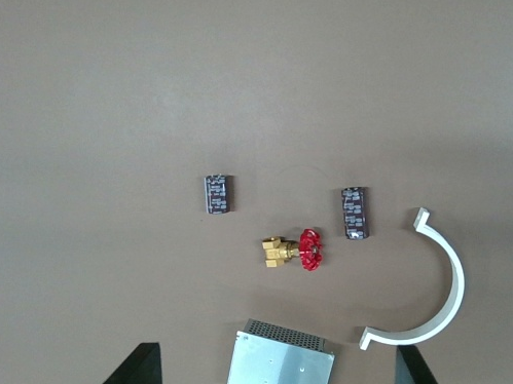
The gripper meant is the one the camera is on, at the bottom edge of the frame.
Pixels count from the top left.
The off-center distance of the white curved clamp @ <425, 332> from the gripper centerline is 16.5 cm right.
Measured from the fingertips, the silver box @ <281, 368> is 38.0 cm away.
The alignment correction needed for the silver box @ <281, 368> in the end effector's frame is 1.9 cm left and 16.7 cm down.
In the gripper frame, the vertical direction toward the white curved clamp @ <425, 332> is down.
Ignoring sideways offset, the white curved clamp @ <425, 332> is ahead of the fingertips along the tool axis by 33.3 cm.
